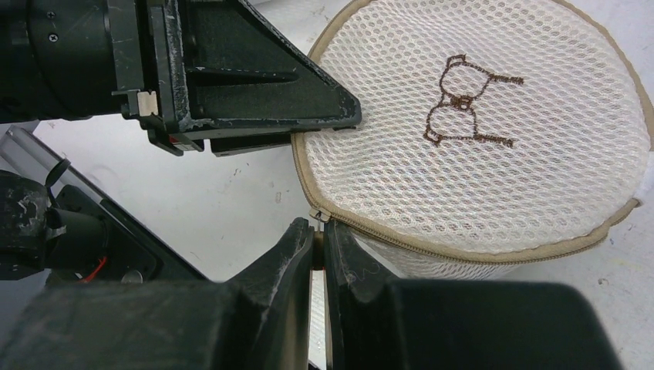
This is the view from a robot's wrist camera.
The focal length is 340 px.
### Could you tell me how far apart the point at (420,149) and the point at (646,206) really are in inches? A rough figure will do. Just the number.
9

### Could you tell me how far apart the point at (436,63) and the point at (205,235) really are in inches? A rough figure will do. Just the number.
11

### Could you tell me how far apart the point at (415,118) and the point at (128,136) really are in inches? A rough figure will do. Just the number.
16

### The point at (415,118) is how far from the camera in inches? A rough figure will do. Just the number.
6

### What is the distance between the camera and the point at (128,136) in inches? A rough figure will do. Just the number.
17

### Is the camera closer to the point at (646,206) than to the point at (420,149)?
No

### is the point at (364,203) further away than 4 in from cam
Yes

